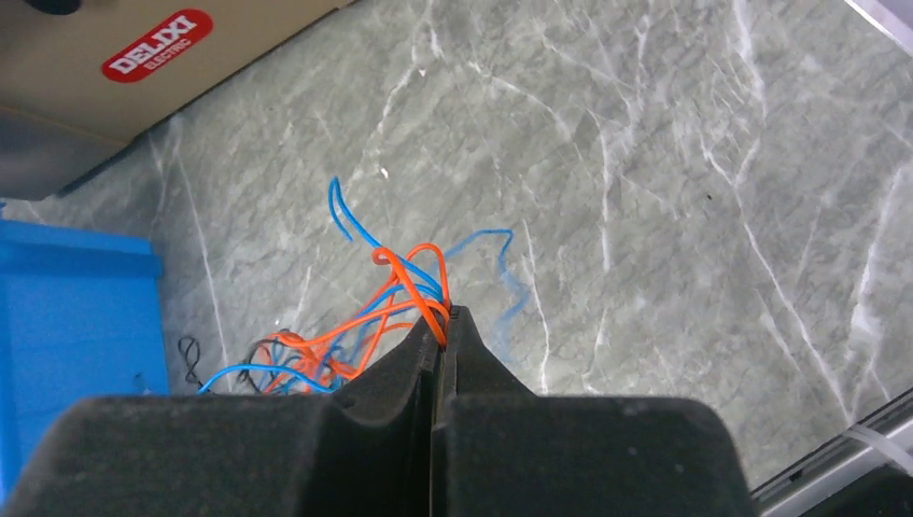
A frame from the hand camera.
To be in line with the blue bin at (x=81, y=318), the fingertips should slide 24.0 centimeters left.
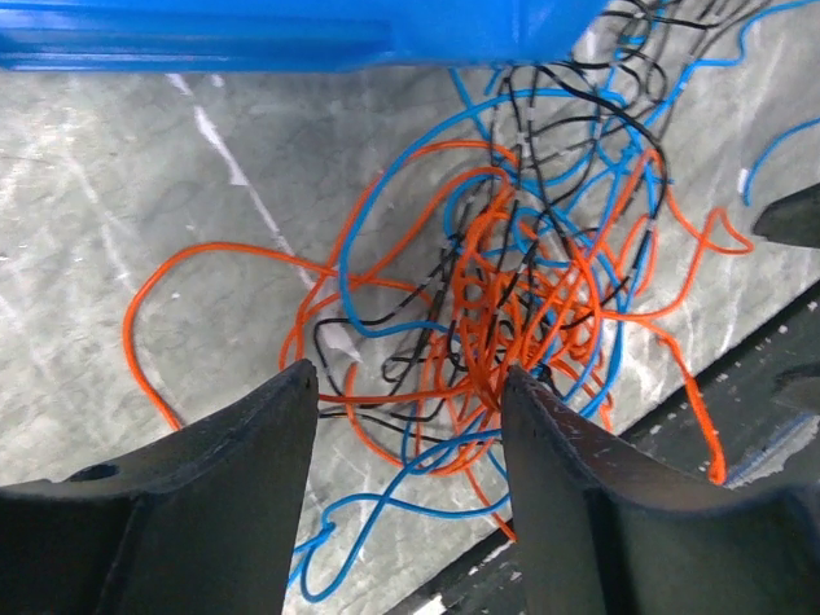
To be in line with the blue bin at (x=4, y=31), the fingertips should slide 6.1 centimeters left.
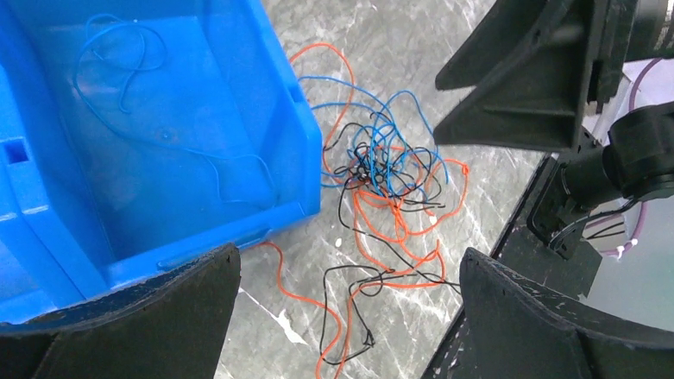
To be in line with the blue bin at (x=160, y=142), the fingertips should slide 16.1 centimeters left.
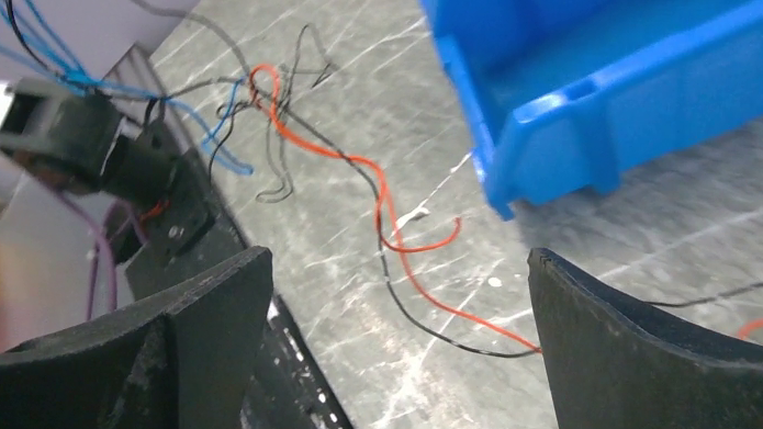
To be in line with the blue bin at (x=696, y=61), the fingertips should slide 13.0 centimeters right.
